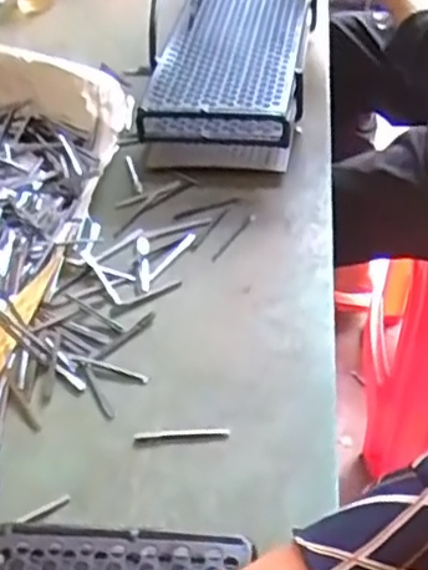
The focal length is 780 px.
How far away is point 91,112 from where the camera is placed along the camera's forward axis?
0.85m

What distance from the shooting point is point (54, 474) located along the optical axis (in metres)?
0.55

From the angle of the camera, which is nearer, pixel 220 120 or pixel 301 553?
pixel 301 553

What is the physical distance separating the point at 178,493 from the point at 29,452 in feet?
0.38

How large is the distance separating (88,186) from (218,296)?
0.19m

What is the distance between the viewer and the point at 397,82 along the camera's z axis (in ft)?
3.79

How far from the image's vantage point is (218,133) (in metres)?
0.79

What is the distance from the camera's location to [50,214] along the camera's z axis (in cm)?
73.8

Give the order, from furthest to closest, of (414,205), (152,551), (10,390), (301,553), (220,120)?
(414,205) → (220,120) → (10,390) → (152,551) → (301,553)

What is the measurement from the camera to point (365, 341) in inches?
56.04

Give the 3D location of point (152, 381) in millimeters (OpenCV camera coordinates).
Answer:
(-47, 75, 605)

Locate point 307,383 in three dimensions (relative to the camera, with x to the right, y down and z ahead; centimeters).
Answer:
(7.2, 7.6, 59.4)

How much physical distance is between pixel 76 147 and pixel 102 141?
0.03 metres

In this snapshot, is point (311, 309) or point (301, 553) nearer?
point (301, 553)

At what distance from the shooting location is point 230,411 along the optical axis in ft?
1.91

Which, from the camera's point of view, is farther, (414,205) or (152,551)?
(414,205)

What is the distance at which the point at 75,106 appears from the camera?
33.92 inches

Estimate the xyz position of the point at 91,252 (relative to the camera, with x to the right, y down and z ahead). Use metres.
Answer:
(-0.109, -0.029, 0.702)

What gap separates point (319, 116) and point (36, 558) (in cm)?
59.0

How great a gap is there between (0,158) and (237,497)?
49.7cm

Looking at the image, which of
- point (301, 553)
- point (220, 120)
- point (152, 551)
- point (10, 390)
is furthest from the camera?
point (220, 120)

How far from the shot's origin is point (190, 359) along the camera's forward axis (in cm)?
62.6

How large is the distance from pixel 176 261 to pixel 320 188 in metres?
0.18
